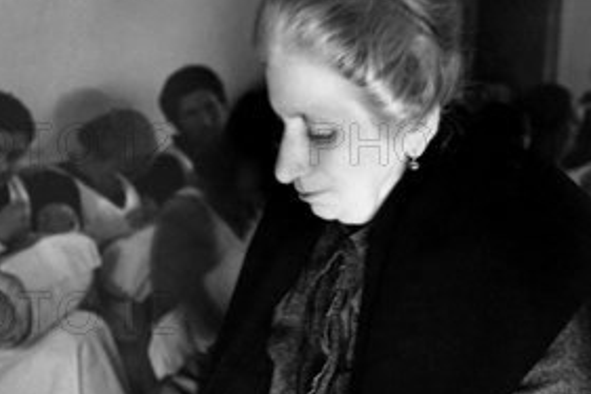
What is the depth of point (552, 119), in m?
2.867
